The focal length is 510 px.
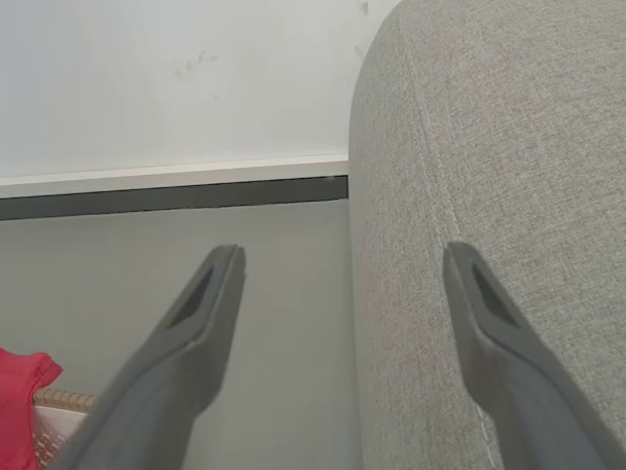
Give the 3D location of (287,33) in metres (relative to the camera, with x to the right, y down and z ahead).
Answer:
(-0.026, -0.207, 0.525)

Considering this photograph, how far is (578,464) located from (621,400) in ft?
0.232

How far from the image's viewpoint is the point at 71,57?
562 millimetres

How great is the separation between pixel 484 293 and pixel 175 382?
0.184 ft

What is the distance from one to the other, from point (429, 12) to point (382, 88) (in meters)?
0.055

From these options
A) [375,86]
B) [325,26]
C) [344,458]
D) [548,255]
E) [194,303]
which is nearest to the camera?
[194,303]

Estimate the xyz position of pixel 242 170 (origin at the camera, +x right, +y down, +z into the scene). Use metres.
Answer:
(-0.087, -0.080, 0.634)

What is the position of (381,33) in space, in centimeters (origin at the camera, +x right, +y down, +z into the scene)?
(4.8, -14.0, 34.8)

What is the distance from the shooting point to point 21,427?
1.179 ft

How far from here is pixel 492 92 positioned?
21.5 centimetres

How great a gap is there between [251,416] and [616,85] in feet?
1.355

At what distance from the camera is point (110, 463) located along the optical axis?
66 mm

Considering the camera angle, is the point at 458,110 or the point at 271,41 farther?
the point at 271,41

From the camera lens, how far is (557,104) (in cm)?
19.3

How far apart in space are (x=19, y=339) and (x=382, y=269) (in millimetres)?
514

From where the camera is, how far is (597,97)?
0.613 feet

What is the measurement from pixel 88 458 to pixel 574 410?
6.5 centimetres

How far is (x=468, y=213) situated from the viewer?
7.15 inches

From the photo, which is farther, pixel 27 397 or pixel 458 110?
pixel 27 397

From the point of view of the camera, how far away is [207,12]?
1.700 feet

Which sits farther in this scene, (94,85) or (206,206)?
(206,206)

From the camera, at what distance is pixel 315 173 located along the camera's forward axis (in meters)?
0.627

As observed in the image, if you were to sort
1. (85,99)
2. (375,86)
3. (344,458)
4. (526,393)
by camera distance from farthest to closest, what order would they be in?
1. (85,99)
2. (344,458)
3. (375,86)
4. (526,393)
